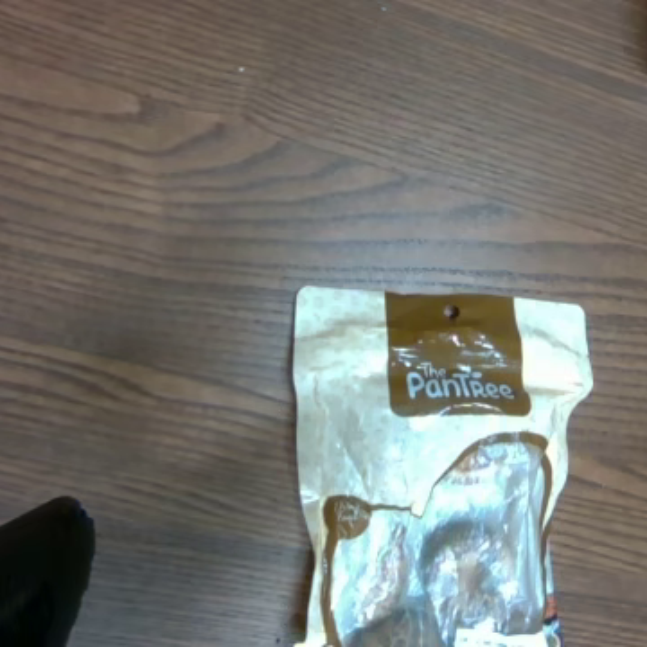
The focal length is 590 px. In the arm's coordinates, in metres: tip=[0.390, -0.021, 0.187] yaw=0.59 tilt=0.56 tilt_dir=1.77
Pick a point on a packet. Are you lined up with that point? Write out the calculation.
Packet: at (441, 380)
Going straight down, the gripper lands at: (301, 419)
Offset right in the image: about 0.068 m
Offset up in the image: about 0.019 m
Image right, in the arm's axes = (cos(yaw), sin(yaw)) = (cos(0.59), sin(0.59)) = (0.831, 0.556)
Image up, in the arm's axes = (-sin(yaw), cos(yaw)) = (-0.556, 0.831)
Move = offset right * image right + offset up * image up = 0.068 * (0.831, 0.556) + 0.019 * (-0.556, 0.831) = (0.046, 0.054) m
New position = tip + move = (0.390, -0.021) + (0.046, 0.054) = (0.436, 0.033) m
Distance to move = sqrt(0.046^2 + 0.054^2) = 0.071 m
Lined up (within 0.02 m)? 0.071 >= 0.02, so no
